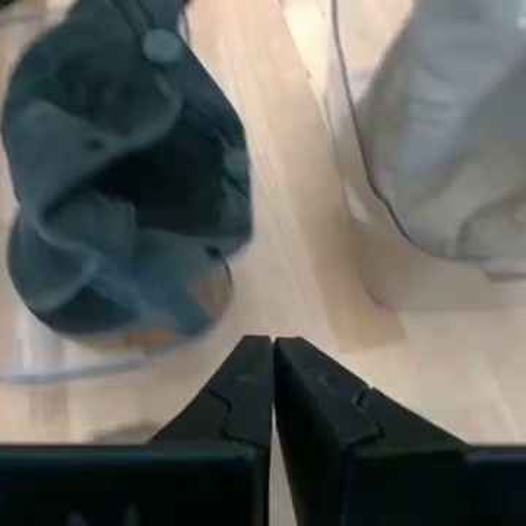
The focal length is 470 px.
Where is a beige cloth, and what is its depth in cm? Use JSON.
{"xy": [522, 114], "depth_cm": 20.6}
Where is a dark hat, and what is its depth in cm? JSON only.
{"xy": [123, 132], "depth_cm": 20.3}
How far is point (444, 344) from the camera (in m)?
0.32
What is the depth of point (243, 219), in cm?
25.0
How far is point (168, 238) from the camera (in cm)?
22.1
